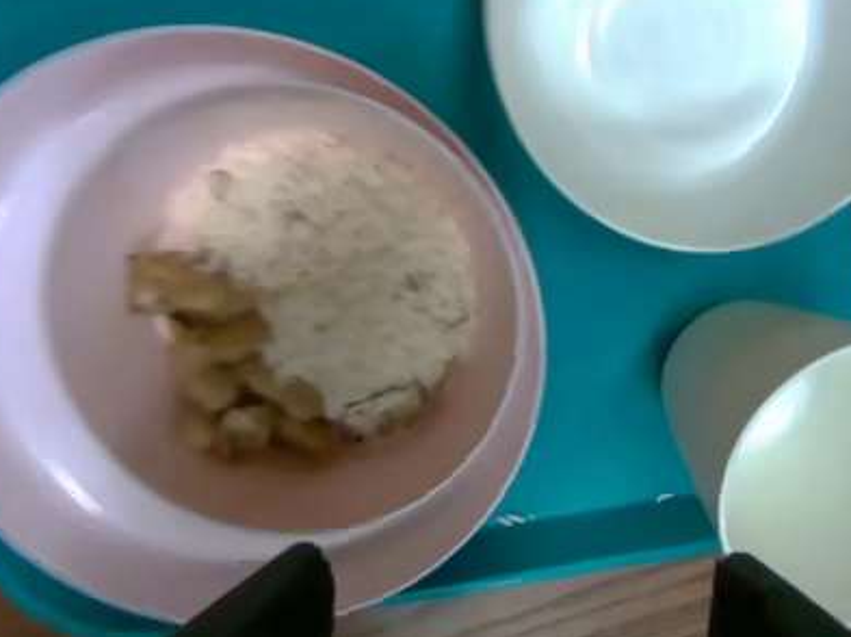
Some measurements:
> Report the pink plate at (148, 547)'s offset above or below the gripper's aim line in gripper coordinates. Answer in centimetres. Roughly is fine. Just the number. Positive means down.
9
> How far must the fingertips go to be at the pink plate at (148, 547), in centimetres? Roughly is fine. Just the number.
19
